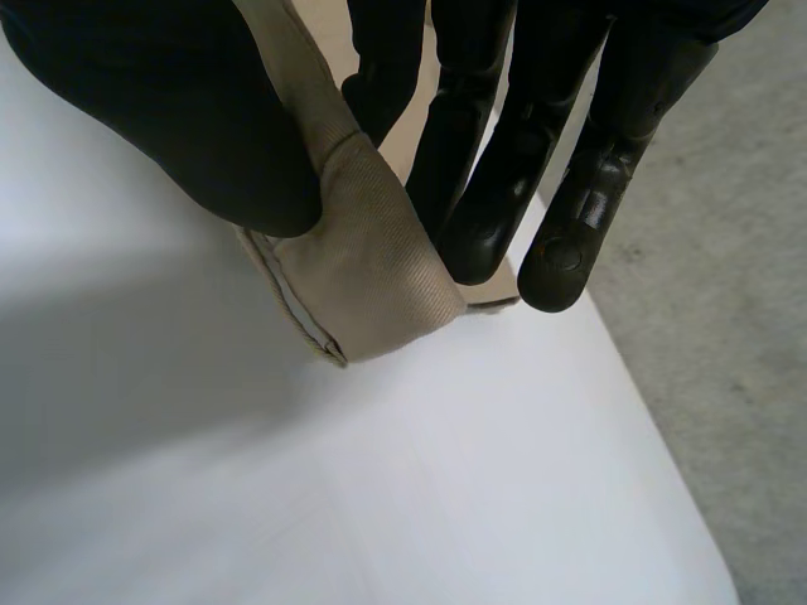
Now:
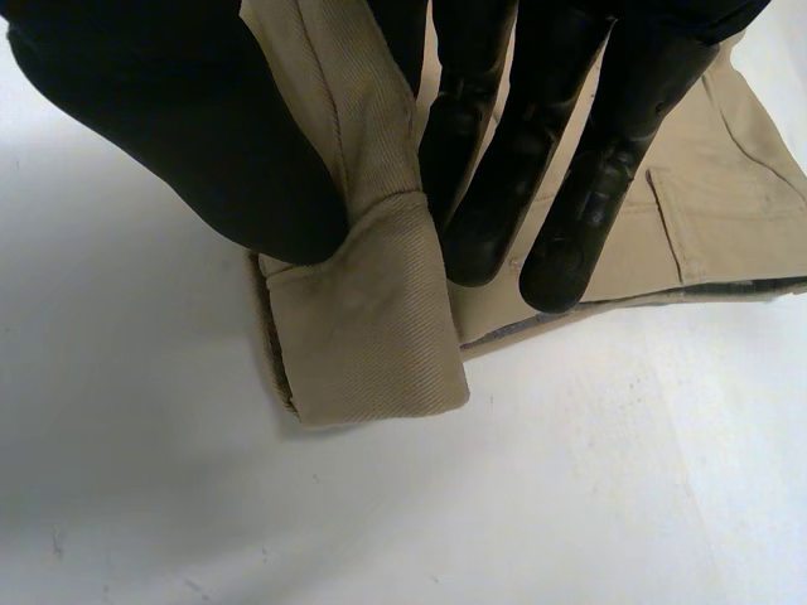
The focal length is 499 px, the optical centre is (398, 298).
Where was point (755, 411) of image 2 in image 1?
[450, 480]
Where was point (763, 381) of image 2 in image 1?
[457, 447]
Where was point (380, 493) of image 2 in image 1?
out of view
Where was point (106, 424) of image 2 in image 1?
out of view
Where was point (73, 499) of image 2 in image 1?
out of view
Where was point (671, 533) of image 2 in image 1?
out of view
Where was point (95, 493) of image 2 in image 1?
out of view
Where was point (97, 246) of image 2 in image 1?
out of view
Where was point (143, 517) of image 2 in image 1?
out of view
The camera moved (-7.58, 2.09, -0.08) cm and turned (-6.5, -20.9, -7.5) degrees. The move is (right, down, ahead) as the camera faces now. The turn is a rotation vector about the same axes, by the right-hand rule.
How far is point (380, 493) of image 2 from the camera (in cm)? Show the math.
In image 1: out of view, so can't triangulate
Depth by eye ≈ 14.5 cm
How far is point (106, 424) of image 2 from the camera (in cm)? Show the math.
In image 1: out of view, so can't triangulate
Depth by eye ≈ 11.8 cm
